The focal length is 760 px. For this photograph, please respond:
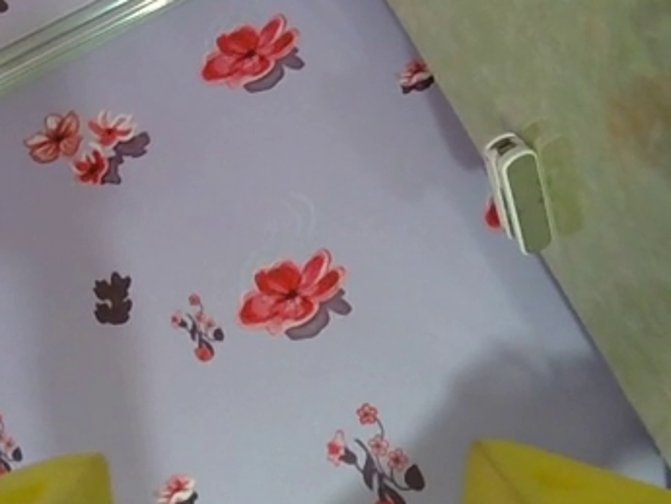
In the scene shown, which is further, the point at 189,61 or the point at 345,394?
the point at 189,61

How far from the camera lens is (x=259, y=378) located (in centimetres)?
79.1

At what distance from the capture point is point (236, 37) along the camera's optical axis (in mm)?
848

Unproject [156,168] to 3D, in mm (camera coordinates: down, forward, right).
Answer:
(-93, 828, -200)

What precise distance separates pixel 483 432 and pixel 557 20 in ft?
1.499

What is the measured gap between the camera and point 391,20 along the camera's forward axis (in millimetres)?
846

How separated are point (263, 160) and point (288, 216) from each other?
70 millimetres

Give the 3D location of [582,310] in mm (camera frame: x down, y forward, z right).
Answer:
(48, 667, 208)

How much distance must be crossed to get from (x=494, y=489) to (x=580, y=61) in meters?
0.398

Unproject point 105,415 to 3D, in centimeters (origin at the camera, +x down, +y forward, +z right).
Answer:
(17.0, 79.0, -24.0)

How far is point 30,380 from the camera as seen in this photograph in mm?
797

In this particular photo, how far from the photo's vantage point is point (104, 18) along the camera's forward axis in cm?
83.7

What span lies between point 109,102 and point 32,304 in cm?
24.2

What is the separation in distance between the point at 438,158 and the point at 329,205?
5.00 inches

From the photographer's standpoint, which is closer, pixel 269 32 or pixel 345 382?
pixel 345 382

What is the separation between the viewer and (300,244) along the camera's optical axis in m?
0.811

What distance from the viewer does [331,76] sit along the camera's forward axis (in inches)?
33.01

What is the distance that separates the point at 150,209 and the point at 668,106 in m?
0.575

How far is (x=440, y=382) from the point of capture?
783 millimetres

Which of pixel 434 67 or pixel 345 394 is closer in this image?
pixel 434 67

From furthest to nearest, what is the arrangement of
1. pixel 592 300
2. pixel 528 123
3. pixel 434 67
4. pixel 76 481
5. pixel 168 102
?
1. pixel 168 102
2. pixel 434 67
3. pixel 592 300
4. pixel 528 123
5. pixel 76 481

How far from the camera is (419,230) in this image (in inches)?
31.82

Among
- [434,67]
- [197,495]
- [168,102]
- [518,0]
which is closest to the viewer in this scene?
[518,0]
